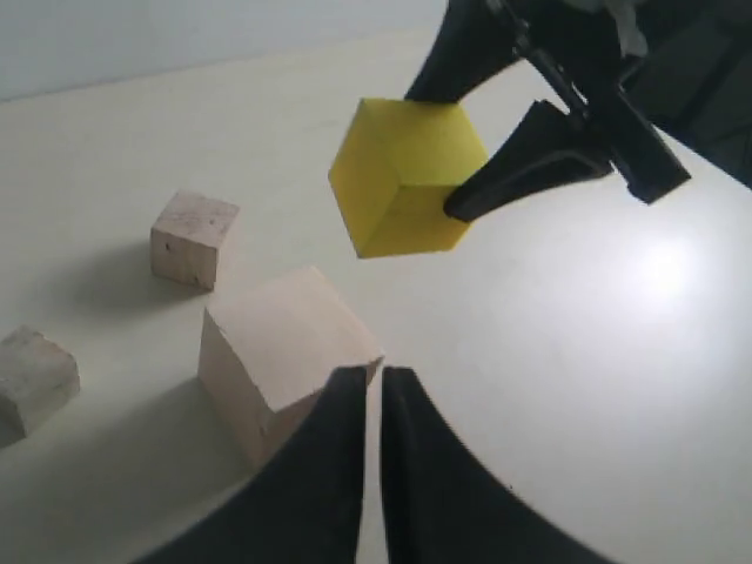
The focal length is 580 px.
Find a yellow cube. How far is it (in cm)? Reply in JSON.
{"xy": [405, 153], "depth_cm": 24.8}
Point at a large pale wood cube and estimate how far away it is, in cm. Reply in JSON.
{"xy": [275, 341], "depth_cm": 33.4}
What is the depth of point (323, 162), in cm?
59.5
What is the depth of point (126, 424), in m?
0.360
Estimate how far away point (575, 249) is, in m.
0.603
